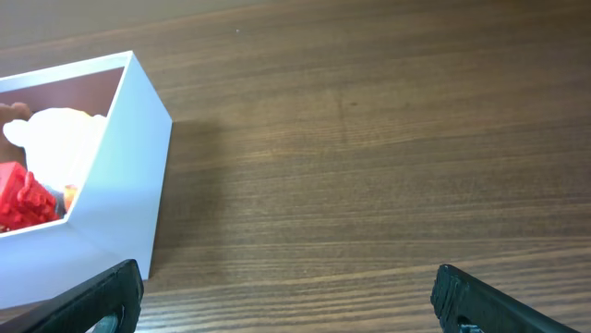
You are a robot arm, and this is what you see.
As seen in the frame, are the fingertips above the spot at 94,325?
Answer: Yes.
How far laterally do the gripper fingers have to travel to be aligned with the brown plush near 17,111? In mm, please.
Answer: 264 mm left.
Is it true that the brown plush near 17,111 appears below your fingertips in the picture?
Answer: No.
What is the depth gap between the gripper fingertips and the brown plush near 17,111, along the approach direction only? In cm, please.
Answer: 20 cm.
